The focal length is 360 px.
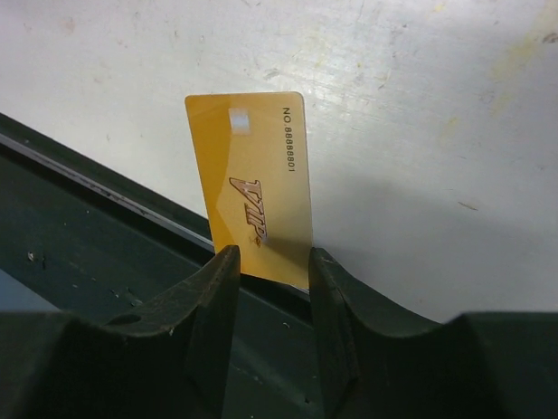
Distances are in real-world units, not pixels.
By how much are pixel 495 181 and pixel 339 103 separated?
0.175 feet

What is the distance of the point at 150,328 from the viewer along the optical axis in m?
0.064

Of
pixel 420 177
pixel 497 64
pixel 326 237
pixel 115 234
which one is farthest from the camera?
pixel 115 234

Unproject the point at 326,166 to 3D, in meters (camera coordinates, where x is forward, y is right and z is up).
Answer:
(0.130, 0.017, 0.016)

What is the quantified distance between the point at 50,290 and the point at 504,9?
34.7 centimetres

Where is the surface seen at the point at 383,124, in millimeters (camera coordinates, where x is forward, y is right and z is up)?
(114, 34, 27)

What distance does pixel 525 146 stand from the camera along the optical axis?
9.8 centimetres

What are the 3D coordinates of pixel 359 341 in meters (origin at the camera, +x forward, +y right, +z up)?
(0.063, 0.014, -0.023)

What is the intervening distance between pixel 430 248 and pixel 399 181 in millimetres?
27

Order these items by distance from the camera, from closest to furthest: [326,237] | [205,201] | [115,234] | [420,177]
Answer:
[420,177], [326,237], [205,201], [115,234]

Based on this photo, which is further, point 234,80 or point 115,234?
point 115,234

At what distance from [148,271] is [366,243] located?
14.1 cm

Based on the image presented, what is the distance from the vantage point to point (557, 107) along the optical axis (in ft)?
0.297

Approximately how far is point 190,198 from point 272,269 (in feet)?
0.171

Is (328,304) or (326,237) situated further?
(326,237)

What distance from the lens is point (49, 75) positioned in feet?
0.600

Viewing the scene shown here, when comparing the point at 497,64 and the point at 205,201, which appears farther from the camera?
the point at 205,201

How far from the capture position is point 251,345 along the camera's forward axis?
200 mm

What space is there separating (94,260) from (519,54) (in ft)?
0.829

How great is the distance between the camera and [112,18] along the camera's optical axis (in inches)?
5.80

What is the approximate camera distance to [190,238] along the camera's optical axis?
0.195 m

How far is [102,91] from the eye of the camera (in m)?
0.169

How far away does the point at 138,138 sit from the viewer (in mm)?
171
